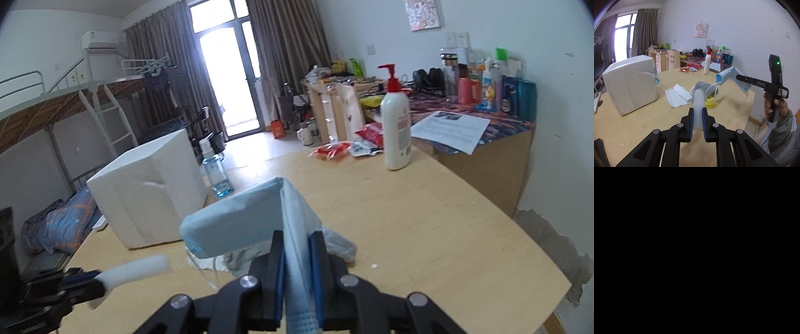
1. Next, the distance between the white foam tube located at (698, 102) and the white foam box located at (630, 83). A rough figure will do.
~205 mm
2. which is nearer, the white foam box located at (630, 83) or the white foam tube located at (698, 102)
the white foam tube
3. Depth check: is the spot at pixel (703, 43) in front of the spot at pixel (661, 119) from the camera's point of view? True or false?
false
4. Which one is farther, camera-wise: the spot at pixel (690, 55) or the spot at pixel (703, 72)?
the spot at pixel (690, 55)
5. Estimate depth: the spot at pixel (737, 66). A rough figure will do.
~1027 mm
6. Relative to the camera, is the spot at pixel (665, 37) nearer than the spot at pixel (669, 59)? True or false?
false
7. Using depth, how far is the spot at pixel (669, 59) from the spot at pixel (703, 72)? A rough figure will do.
~779 mm
